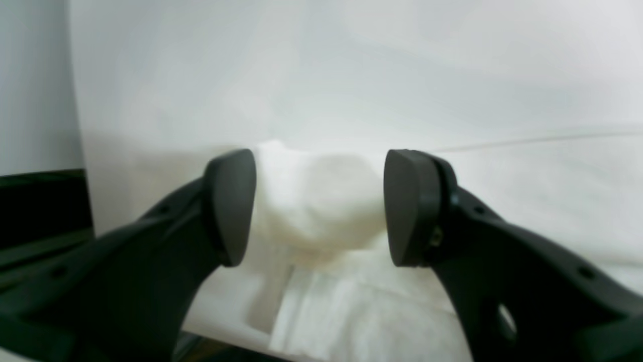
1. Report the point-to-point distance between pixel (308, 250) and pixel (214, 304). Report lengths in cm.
10.9
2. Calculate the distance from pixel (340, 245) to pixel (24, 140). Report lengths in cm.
48.2
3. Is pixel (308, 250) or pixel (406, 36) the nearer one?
pixel (406, 36)
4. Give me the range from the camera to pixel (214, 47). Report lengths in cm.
19.7
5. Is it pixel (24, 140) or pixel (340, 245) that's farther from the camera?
pixel (24, 140)
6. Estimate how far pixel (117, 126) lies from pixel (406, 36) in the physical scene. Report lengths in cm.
25.2
